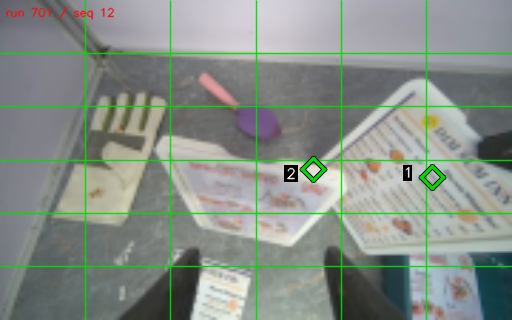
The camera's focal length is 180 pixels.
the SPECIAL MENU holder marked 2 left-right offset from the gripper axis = right: 5 centimetres
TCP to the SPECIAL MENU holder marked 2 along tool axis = 7 centimetres
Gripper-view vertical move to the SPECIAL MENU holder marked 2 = up
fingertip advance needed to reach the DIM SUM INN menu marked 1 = 10 centimetres
